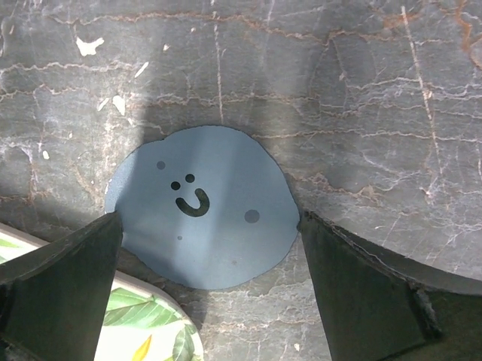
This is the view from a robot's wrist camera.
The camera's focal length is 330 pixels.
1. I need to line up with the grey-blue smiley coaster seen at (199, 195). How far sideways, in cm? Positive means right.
-0.5
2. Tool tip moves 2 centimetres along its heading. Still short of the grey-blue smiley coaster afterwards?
no
